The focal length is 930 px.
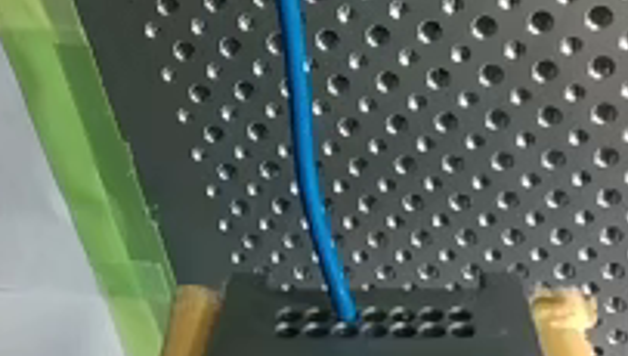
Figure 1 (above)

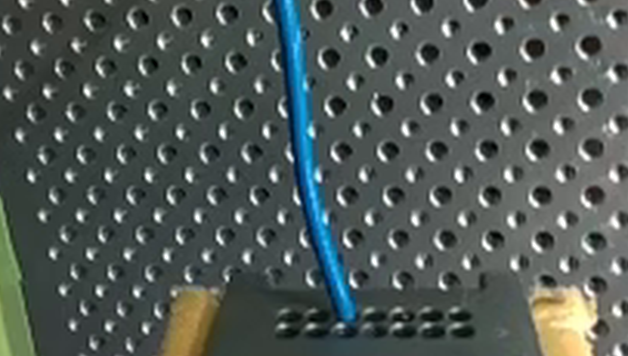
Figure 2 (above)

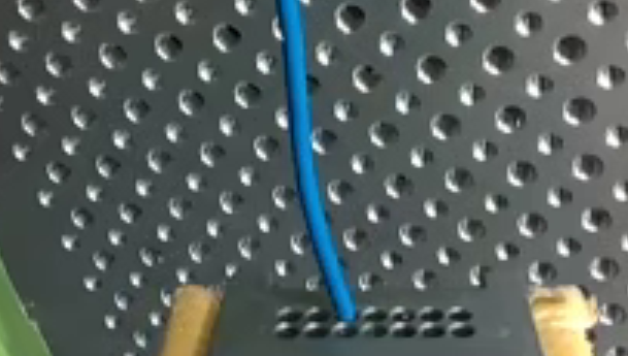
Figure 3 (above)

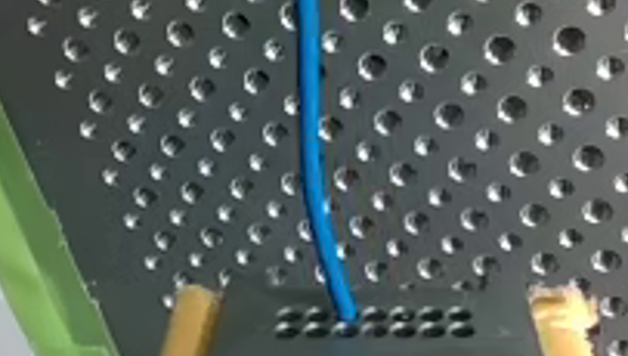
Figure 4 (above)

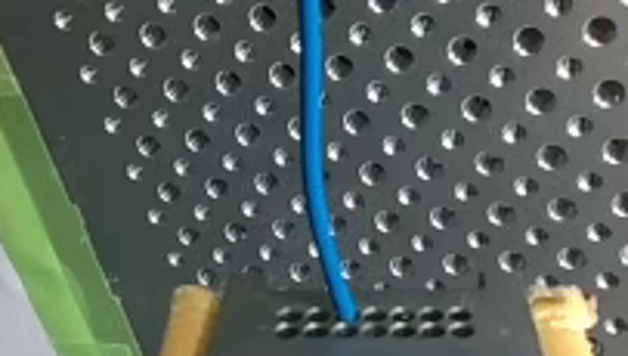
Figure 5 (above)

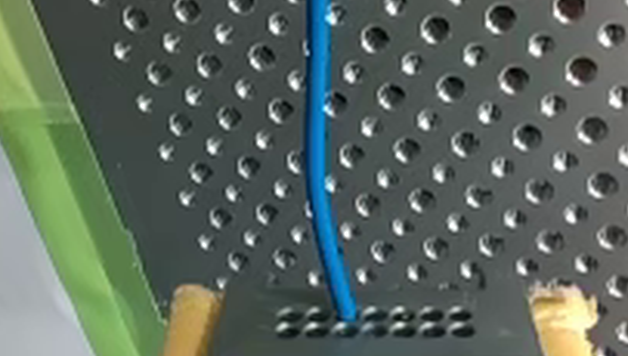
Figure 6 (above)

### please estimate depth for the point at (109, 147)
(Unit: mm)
348 mm

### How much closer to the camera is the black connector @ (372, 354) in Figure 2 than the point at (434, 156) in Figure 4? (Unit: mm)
191 mm

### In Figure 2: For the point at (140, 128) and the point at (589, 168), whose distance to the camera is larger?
The point at (140, 128)

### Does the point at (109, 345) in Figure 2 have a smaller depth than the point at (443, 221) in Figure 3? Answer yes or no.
No

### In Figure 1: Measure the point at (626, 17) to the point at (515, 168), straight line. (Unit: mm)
78 mm

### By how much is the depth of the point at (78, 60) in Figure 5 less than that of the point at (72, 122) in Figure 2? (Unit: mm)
95 mm

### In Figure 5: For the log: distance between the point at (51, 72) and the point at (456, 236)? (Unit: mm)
152 mm

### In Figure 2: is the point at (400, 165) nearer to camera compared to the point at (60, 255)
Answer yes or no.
Yes

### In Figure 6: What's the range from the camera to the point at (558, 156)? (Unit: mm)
292 mm

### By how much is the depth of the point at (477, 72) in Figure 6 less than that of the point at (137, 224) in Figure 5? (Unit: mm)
75 mm

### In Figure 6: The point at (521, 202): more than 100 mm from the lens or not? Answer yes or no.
Yes

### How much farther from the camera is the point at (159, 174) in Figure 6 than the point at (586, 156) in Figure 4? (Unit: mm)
60 mm

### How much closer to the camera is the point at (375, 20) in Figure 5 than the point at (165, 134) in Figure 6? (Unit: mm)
56 mm

